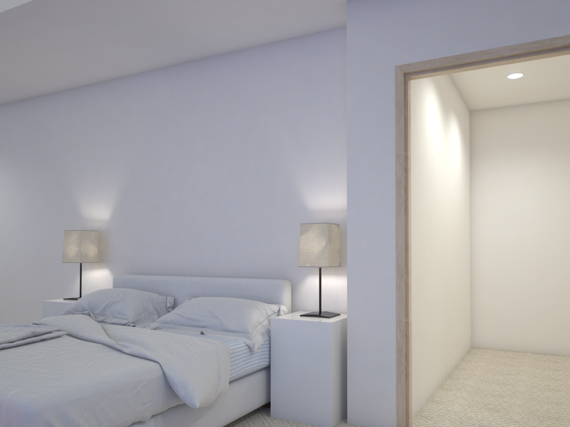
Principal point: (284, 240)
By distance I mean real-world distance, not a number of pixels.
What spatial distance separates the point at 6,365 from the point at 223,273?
69.6 inches

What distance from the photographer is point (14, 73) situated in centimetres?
414

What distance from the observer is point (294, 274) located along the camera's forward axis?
3401 mm

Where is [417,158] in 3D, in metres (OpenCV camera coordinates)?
(0.84, -0.52, 3.14)

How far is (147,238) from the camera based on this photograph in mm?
4049

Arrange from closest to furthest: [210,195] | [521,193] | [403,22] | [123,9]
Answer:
[403,22]
[123,9]
[210,195]
[521,193]

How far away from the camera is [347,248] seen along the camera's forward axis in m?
2.90

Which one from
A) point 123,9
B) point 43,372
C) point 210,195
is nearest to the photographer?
point 43,372

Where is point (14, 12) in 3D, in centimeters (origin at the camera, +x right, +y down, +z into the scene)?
(-169, -142, 308)

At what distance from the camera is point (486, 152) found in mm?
5152

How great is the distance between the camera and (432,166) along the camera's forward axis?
3539 mm

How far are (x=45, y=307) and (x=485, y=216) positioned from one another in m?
4.27

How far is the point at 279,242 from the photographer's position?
346cm

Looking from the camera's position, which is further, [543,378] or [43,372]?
[543,378]

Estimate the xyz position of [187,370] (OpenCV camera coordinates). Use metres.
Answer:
(-0.44, 0.59, 2.23)

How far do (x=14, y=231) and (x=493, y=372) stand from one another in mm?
4643

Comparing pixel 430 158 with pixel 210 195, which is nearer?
pixel 430 158

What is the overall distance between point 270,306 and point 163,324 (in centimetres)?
70

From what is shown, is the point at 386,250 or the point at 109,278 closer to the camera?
the point at 386,250

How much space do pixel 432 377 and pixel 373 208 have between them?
55.8 inches

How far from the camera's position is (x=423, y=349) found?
3.22 meters

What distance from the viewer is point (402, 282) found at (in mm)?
2739

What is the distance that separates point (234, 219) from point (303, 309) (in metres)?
0.85
